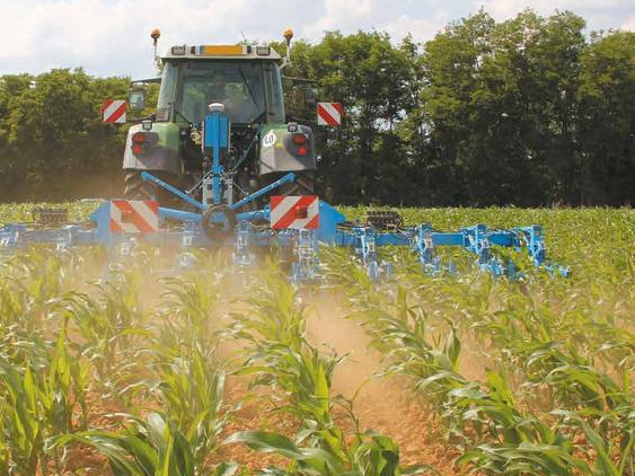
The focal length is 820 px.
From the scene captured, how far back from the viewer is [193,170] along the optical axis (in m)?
8.72

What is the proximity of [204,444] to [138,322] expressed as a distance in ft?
6.46

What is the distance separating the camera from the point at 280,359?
3.23m

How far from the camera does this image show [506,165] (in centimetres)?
3708

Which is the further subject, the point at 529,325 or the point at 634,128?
the point at 634,128

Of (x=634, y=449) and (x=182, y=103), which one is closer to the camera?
(x=634, y=449)

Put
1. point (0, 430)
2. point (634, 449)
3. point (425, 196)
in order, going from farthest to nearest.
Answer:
1. point (425, 196)
2. point (634, 449)
3. point (0, 430)

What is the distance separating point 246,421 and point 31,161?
116 ft

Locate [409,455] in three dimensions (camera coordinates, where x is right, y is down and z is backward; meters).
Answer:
(0.37, 0.89, -3.46)

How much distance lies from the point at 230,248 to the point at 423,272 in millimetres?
1660

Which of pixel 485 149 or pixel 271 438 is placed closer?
pixel 271 438

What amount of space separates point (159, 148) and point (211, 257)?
5.01ft

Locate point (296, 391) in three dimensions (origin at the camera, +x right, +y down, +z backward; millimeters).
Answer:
(-83, 570, -3083)

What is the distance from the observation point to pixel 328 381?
3.02m

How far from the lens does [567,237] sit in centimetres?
1275

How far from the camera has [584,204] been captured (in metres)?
37.2

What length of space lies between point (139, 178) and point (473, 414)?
5650 millimetres

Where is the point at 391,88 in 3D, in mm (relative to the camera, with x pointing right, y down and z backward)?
(3397, -6937, -38753)

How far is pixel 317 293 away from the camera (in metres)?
6.51

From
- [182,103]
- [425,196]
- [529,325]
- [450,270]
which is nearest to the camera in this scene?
[529,325]

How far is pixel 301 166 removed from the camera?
766 cm

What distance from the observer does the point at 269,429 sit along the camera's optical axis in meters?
3.52

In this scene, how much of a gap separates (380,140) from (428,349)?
3369 cm
